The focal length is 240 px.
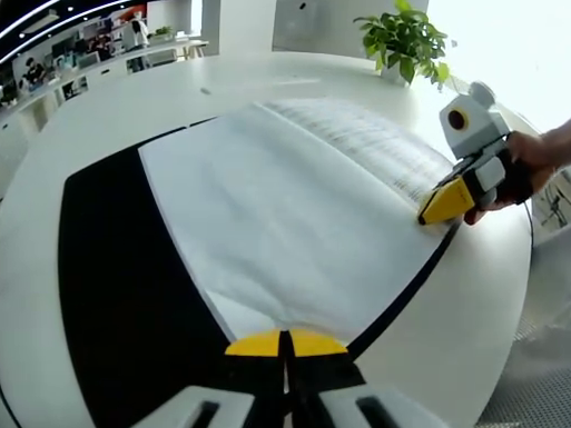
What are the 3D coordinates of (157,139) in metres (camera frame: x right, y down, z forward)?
(-0.162, -0.096, 0.256)

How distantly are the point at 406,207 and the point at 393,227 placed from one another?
34 mm

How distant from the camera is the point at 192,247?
0.153 metres

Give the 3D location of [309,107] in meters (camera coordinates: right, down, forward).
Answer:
(0.038, -0.164, 0.333)

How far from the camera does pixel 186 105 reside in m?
0.349

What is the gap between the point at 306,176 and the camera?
0.213 meters

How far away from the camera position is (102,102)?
16.09 inches

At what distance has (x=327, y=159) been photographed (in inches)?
9.14

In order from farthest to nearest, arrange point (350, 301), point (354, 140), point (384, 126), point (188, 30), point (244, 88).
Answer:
1. point (188, 30)
2. point (244, 88)
3. point (384, 126)
4. point (354, 140)
5. point (350, 301)

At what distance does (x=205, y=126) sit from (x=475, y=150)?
326 millimetres

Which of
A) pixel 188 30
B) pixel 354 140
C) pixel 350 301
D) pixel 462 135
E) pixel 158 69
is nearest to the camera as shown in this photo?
pixel 350 301

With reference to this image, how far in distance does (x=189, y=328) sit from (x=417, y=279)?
0.158 meters

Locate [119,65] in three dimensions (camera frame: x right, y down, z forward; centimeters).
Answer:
(-145.2, -133.7, 136.1)

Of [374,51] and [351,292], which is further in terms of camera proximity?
[374,51]

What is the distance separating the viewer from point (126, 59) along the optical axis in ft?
4.529

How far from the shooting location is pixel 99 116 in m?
0.341

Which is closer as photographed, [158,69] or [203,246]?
[203,246]

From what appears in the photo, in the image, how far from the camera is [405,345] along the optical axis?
11.6 centimetres

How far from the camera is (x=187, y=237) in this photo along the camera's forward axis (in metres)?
0.159

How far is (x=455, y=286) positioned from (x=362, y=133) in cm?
21.8

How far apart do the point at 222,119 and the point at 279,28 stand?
11.839 ft

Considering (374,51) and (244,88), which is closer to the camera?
(244,88)

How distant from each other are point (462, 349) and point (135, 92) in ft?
2.346
